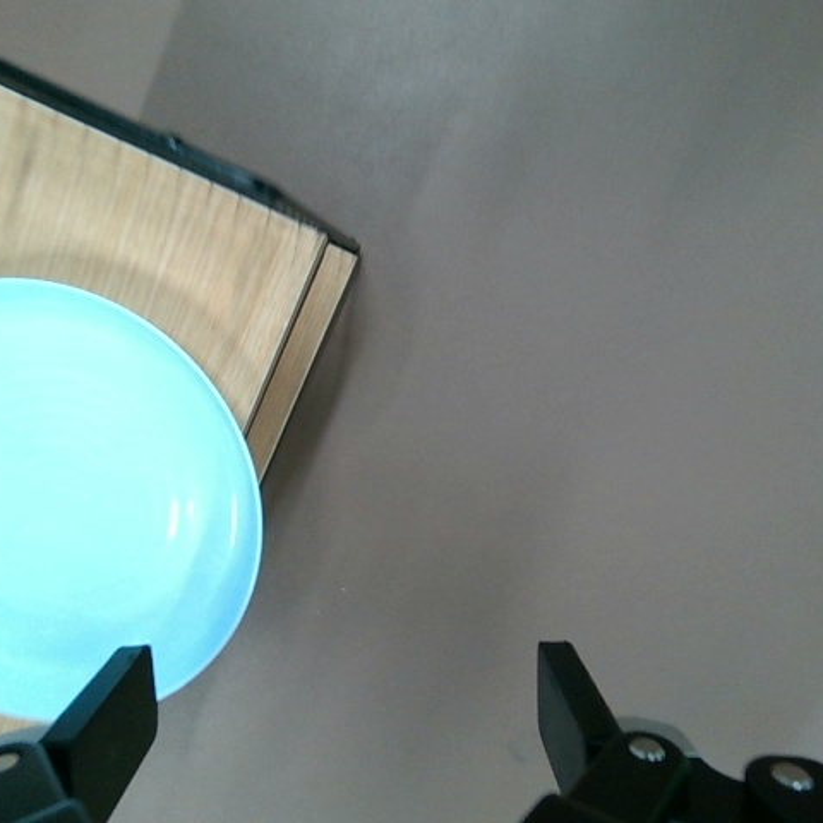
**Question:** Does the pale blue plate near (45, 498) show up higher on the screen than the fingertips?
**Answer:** yes

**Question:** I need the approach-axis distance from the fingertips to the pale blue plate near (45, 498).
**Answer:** about 4.5 in

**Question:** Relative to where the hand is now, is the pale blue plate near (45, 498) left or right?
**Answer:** left

